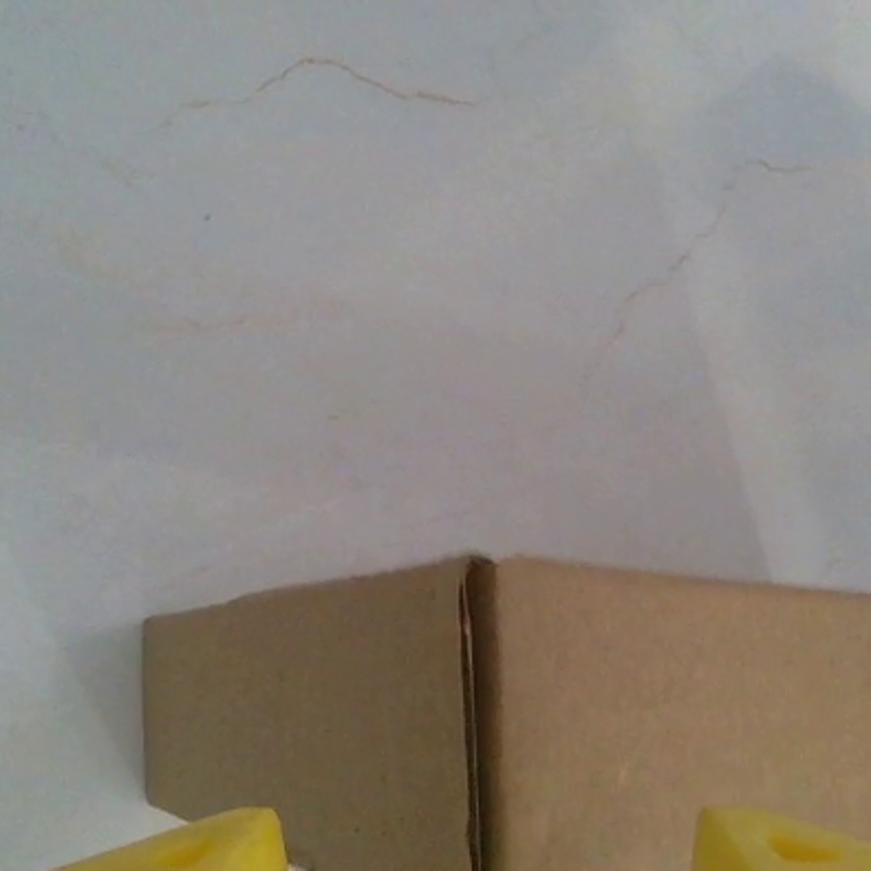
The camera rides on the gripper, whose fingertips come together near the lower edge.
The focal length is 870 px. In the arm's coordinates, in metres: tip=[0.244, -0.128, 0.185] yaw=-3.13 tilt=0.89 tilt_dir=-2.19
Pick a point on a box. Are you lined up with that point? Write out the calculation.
Box: pixel (486, 748)
Spot straight below the gripper: (113, 779)
Error right in the image ≈ 0.010 m
Error up in the image ≈ 0.011 m
Image right, in the arm's axes = (cos(yaw), sin(yaw)) = (cos(-3.13), sin(-3.13)) = (-1.000, -0.012)
Image up, in the arm's axes = (-sin(yaw), cos(yaw)) = (0.012, -1.000)
Move = error right × image right + error up × image up = 0.010 × (-1.000, -0.012) + 0.011 × (0.012, -1.000) = (-0.010, -0.011) m
Goal = tip + move = (0.244, -0.128) + (-0.010, -0.011) = (0.234, -0.139) m
Distance to move = √((-0.010)² + (-0.011)²) = 0.015 m
Lined up (within 0.02 m)? 0.015 < 0.02, so yes
